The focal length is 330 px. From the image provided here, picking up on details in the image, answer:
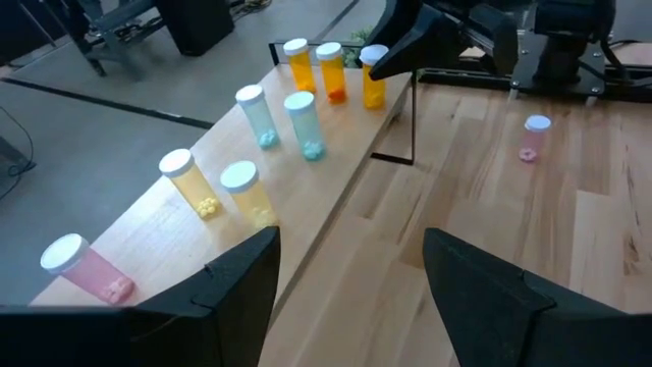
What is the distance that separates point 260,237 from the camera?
0.096 m

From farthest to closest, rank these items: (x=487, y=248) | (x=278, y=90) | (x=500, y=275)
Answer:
(x=278, y=90), (x=487, y=248), (x=500, y=275)

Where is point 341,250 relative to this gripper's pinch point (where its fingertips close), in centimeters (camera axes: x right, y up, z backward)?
(0.7, -6.1, -30.8)

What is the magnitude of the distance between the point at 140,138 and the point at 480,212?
95.67 inches

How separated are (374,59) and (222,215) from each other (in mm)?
201

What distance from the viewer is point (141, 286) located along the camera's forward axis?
259 mm

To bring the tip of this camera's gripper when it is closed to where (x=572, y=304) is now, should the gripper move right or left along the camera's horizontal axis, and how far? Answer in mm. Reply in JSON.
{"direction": "right", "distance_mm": 36}

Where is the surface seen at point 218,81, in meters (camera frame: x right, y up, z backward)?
(-0.887, 0.852, -2.657)

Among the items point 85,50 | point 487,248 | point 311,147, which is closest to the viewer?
point 311,147

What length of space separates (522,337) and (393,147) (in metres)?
0.478

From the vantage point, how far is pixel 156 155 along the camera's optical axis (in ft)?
6.898

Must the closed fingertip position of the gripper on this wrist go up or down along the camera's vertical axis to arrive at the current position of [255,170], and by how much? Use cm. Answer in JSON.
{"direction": "up", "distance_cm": 3.0}

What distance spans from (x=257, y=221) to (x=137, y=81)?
330.9 cm

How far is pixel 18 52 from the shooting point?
334.1 cm

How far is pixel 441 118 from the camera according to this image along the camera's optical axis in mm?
551

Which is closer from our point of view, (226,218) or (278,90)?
(226,218)

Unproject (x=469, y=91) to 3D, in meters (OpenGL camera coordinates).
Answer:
(0.251, 0.170, -0.586)

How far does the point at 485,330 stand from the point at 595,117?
56.2 cm

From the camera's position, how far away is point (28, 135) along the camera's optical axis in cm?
263.3

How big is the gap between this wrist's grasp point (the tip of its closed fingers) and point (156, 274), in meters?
0.221

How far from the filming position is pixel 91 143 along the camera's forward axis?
2.358 m

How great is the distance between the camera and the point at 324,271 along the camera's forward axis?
15.85 inches

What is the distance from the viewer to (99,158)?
7.223ft

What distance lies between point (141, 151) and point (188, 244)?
220.9cm

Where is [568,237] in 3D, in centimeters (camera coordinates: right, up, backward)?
(27.2, -5.7, -37.0)

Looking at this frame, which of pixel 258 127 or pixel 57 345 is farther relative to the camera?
pixel 258 127

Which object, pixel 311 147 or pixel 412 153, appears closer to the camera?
pixel 311 147
